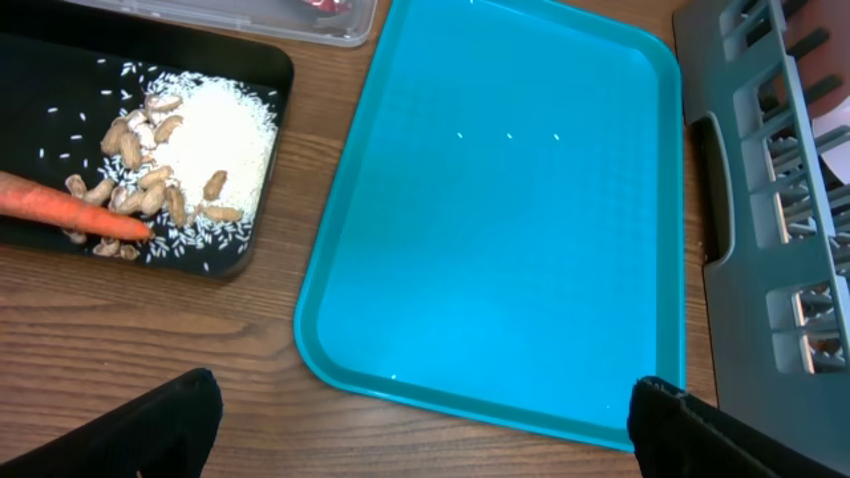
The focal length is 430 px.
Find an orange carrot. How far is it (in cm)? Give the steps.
Location: (67, 206)
Edge pixels: (68, 229), (78, 198)
Size in the image = √((78 - 68)² + (229 - 198)²) = 33 px
True size ≈ 2.2 cm
Distance from the camera = focal length × true size / size in the image = 430 × 2.2 / 33 = 28.7 cm
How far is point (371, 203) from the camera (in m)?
0.349
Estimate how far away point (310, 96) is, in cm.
37.3
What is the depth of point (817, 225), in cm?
30.5
